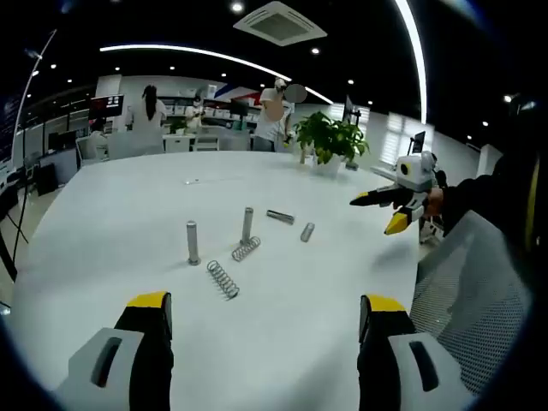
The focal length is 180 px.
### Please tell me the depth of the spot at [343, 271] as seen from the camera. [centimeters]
roughly 24.7 cm

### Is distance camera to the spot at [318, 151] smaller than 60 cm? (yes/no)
no

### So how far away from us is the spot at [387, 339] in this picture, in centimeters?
roughly 5.0 cm

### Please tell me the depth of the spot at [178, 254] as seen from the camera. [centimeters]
roughly 22.1 cm

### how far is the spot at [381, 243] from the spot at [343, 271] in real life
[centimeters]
roughly 16.2 cm

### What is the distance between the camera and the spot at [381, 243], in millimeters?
roughly 337 mm

